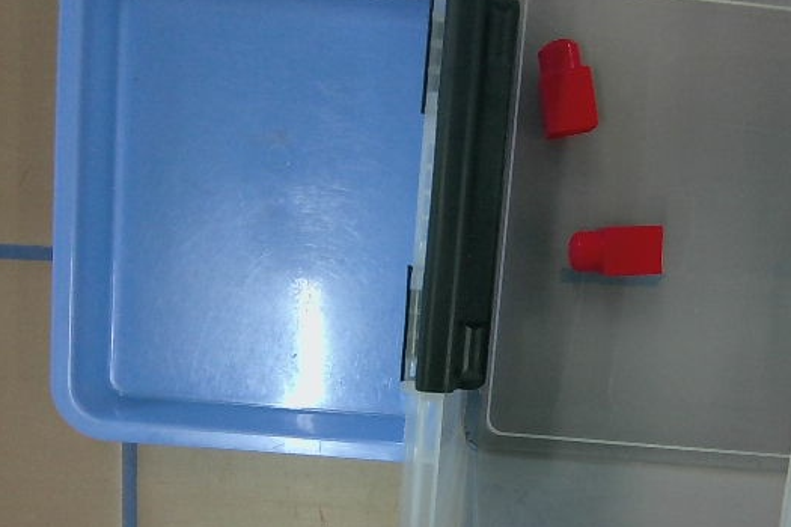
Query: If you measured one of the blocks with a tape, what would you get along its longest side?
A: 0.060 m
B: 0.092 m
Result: A
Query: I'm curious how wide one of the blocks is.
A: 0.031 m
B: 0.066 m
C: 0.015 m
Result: A
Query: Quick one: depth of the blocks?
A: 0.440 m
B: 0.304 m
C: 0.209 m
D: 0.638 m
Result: A
